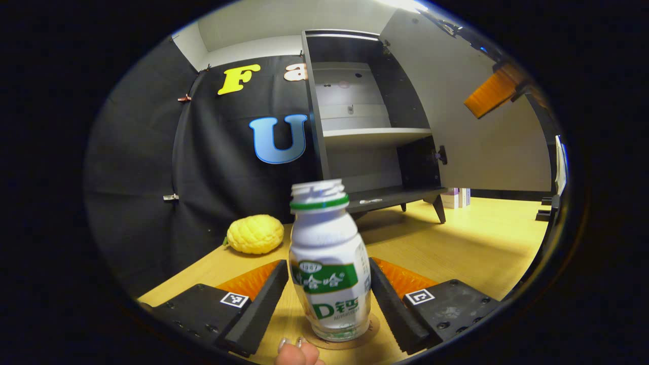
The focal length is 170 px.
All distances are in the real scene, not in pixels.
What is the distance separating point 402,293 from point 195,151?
1.00 meters

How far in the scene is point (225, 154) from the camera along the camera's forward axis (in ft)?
2.31

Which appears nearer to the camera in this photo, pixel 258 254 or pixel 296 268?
pixel 296 268

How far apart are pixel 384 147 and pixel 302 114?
47.2cm

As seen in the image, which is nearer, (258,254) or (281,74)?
(258,254)

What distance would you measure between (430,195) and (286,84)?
952 mm

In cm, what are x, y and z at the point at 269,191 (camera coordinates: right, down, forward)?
(-25.6, 3.7, 74.2)

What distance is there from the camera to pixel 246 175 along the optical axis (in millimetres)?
723

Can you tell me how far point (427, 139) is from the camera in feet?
1.36

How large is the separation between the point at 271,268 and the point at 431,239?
1.303ft

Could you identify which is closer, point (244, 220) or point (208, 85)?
point (244, 220)

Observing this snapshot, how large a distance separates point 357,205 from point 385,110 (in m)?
0.56

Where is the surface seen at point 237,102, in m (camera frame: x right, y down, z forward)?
(-0.486, -0.526, 0.713)

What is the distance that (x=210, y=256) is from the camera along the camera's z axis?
35.7 cm

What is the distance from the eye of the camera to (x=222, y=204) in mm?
709

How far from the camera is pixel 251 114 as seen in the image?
28.72 inches

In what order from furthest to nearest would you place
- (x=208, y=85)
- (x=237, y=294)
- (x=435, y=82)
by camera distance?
(x=208, y=85) > (x=435, y=82) > (x=237, y=294)

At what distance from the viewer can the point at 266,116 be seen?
29.32 inches

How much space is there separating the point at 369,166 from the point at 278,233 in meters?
0.44

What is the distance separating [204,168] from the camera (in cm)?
68.4

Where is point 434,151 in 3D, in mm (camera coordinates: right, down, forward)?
(333, -113, 393)

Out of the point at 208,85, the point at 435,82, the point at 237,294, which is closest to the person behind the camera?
the point at 237,294

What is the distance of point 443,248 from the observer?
0.27 meters
